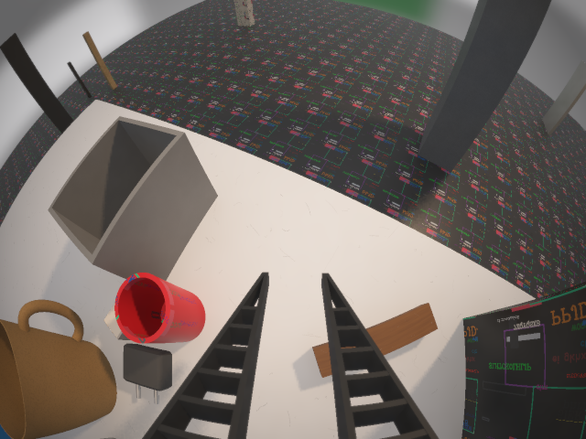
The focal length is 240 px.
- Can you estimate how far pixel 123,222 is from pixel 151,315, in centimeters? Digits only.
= 8.3
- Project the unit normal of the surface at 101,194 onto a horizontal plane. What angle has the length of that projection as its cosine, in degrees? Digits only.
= 0
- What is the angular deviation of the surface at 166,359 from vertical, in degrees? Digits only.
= 2
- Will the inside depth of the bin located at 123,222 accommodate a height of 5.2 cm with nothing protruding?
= yes
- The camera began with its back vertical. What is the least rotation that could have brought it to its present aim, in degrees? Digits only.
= 64
